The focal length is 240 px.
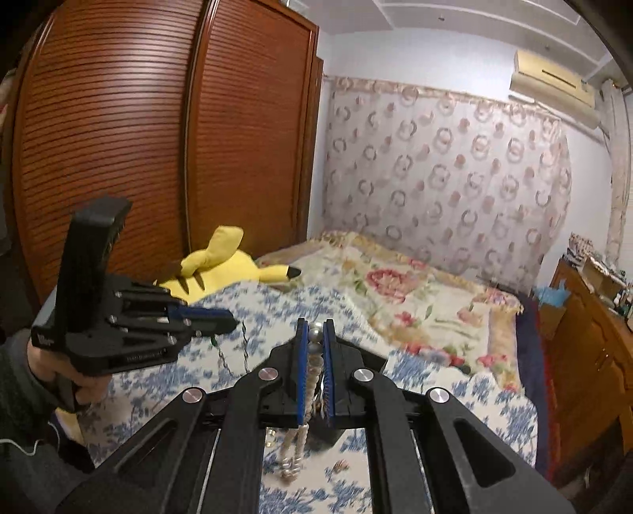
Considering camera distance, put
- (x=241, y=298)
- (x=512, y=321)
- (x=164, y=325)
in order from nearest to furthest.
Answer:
(x=164, y=325) → (x=241, y=298) → (x=512, y=321)

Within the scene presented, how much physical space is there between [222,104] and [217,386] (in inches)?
39.15

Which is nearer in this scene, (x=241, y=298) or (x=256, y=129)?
(x=241, y=298)

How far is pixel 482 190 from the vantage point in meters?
1.566

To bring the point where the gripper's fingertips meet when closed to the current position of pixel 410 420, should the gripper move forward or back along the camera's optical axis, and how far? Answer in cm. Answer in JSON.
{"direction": "back", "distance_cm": 6.4}

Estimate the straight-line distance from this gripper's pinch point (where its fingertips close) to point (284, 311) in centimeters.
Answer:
35.3

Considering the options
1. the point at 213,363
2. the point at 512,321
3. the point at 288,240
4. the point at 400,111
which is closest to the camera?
the point at 213,363

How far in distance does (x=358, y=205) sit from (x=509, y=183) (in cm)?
142.0

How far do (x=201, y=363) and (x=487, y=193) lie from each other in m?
2.121

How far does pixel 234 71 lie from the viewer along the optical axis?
738 mm

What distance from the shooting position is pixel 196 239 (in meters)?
0.929

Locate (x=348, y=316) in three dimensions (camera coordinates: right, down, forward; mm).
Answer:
(119, 181, 866)

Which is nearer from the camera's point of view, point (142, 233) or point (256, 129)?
point (142, 233)

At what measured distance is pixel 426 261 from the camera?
80.45 inches

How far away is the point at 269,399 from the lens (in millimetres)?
71

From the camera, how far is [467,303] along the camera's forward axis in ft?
3.449

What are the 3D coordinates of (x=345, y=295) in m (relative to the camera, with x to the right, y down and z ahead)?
(0.120, 0.115, 0.978)

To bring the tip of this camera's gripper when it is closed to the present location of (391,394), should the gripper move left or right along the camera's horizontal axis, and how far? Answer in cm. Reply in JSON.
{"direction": "right", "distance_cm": 2.3}

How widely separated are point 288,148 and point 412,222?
1296 mm

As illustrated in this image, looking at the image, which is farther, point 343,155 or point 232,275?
point 343,155

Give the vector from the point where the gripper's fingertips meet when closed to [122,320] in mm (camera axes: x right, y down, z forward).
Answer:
(-139, 2, 2)

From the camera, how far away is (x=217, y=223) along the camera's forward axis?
100.3 cm

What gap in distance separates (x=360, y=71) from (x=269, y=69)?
1397 mm

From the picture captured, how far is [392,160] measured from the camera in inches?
75.34

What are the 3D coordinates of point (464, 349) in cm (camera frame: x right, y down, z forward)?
(56.2, 31.0, 75.6)

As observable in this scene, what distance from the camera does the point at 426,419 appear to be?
6.1 centimetres

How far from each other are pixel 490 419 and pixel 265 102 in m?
1.345
